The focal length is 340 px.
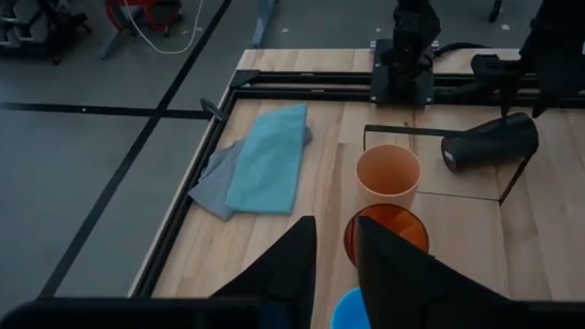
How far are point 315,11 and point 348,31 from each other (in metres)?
0.406

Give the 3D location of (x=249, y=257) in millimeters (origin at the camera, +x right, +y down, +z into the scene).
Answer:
(-69, 150, 549)

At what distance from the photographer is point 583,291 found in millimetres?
431

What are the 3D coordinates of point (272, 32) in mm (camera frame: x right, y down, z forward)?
(-146, -987, 2601)

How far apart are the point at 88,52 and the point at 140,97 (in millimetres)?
918

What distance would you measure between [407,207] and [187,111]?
6.559 feet

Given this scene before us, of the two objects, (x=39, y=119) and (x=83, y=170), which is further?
(x=39, y=119)

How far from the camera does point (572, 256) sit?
0.460 meters

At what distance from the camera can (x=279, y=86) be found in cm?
79.0

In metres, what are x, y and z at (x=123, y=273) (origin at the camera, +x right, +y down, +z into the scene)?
(-0.762, 0.493, 1.560)

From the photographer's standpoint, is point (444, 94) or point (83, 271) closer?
point (444, 94)

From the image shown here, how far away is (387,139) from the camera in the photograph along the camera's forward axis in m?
0.651

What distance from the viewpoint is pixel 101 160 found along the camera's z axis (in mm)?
2059

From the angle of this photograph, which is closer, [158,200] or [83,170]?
[158,200]

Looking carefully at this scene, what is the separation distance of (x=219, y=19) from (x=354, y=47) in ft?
3.951

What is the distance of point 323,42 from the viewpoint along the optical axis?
2.419 metres

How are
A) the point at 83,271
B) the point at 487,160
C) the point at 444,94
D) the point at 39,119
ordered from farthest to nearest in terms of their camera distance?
1. the point at 39,119
2. the point at 83,271
3. the point at 444,94
4. the point at 487,160

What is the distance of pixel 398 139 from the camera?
0.647 metres

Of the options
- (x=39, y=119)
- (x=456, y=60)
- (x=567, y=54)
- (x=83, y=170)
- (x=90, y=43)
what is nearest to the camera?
(x=567, y=54)

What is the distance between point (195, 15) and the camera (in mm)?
2958

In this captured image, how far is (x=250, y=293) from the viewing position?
2.35 inches

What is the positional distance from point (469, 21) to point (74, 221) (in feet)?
8.801

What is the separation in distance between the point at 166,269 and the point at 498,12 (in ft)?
8.446
